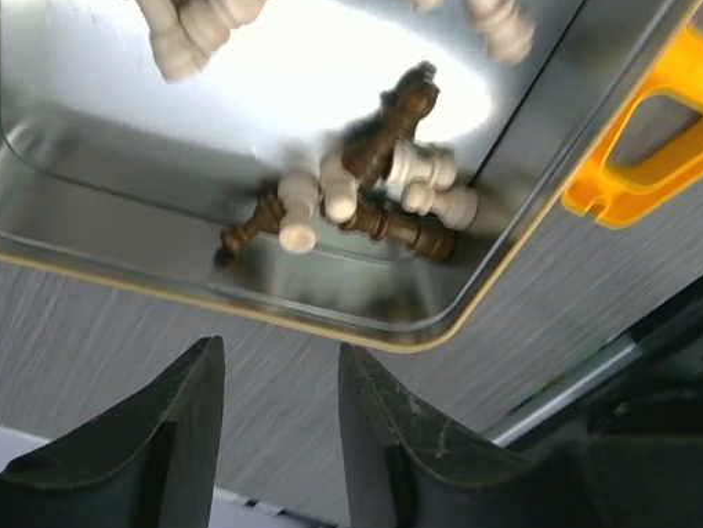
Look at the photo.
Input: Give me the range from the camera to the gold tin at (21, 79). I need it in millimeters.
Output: About 202 millimeters from the camera.
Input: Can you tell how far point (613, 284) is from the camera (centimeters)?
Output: I'd estimate 29.5 centimeters.
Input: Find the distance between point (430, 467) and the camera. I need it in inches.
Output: 2.7 inches.
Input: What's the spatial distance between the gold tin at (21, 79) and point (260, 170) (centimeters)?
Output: Estimated: 9.3 centimeters.
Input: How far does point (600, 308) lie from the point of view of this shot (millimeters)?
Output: Maybe 306 millimeters.
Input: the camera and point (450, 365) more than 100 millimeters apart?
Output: Yes
